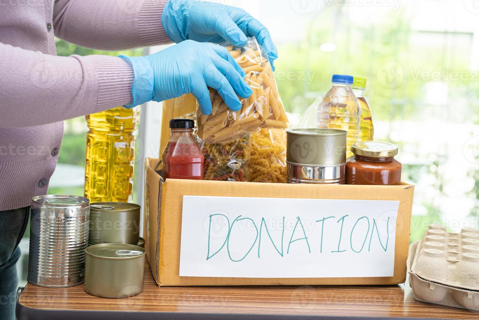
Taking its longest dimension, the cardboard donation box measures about 344 mm.
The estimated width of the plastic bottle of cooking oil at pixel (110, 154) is 77 mm.
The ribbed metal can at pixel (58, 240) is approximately 72 mm in width.
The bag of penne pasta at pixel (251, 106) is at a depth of 855 mm.
